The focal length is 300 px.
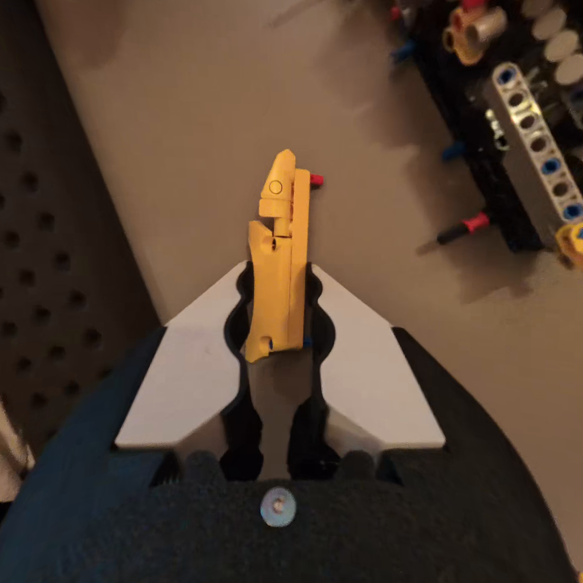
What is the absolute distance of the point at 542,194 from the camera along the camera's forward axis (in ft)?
0.340

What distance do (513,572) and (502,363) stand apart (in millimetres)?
124

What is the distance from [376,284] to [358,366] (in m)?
0.079

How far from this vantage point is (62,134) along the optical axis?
0.156 metres

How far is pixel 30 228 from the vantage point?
0.155 m

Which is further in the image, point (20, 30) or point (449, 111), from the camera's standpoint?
point (20, 30)

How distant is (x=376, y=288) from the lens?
5.97 inches

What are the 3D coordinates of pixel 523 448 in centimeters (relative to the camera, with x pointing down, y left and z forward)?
(7.6, -11.2, 14.7)

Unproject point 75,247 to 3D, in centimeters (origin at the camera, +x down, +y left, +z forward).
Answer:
(-2.2, 11.1, 15.3)

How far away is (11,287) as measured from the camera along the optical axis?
0.160 meters

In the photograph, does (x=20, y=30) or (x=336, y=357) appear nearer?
(x=336, y=357)

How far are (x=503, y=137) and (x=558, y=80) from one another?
20 mm

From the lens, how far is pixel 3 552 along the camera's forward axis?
46 mm

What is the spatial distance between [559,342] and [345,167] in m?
0.128

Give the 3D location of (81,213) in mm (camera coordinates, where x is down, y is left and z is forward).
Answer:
(-40, 108, 155)

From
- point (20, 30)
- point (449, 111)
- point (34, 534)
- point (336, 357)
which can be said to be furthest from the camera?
point (20, 30)

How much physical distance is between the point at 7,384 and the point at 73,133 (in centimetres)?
14.3

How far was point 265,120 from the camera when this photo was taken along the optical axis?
0.153m

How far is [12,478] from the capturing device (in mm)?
238

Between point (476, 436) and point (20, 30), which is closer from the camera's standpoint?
point (476, 436)

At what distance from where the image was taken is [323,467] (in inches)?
6.42

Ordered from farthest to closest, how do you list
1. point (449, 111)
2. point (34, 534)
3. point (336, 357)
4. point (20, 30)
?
point (20, 30), point (449, 111), point (336, 357), point (34, 534)

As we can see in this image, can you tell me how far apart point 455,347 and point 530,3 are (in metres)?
0.128
